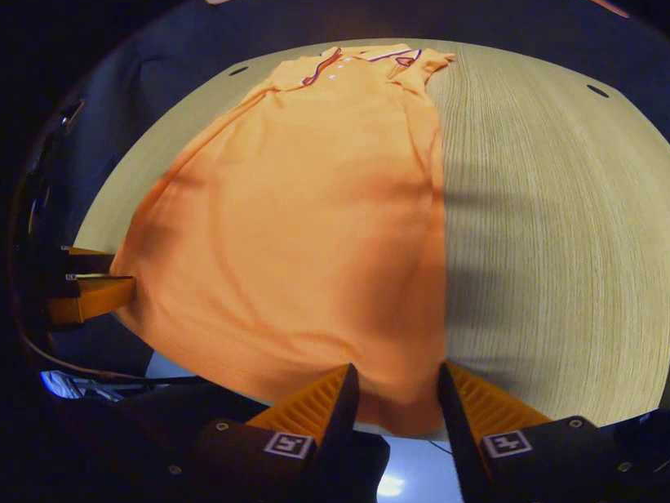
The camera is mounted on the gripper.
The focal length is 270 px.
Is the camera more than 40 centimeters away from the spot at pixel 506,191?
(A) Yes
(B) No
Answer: B
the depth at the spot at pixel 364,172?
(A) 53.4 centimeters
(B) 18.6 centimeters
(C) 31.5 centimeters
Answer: B
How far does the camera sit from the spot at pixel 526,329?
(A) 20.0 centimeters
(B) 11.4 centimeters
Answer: B
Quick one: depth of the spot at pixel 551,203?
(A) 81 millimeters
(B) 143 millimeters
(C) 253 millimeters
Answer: B
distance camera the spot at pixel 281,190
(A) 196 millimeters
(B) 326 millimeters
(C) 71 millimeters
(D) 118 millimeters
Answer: A
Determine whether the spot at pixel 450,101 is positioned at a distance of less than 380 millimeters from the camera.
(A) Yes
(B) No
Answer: A
